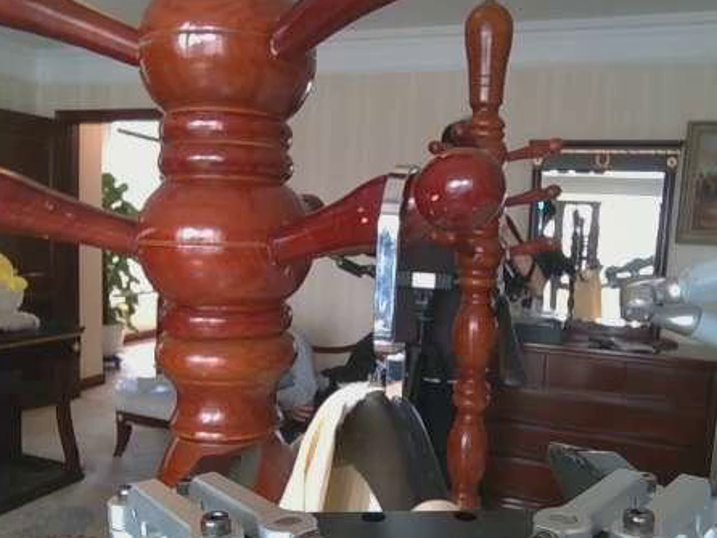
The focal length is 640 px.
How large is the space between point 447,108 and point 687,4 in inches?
49.30

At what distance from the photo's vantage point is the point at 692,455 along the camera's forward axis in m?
2.799

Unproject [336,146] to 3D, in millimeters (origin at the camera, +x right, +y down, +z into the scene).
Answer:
(-127, -726, 3844)

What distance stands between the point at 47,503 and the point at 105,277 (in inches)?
95.55

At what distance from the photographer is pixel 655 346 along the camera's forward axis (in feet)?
9.854

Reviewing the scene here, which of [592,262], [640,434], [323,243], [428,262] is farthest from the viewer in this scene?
[592,262]

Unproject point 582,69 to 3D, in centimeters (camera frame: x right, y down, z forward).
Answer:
(117.6, -104.2, 335.2)

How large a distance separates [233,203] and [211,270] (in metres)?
0.034

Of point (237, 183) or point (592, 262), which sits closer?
point (237, 183)

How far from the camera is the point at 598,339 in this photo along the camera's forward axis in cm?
310.3

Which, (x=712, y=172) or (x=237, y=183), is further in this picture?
(x=712, y=172)

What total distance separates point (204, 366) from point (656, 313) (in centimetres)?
158.6

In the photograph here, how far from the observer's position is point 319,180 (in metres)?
3.888

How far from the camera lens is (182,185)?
30.6cm

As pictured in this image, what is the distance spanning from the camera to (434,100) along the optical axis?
362.9 cm

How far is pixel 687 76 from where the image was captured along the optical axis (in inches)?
125.19

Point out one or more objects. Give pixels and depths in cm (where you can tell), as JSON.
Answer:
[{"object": "dark red wooden coat stand", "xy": [217, 206], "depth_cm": 30.0}, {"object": "slim black hanger", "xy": [396, 448]}]

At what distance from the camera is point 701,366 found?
2.763 metres
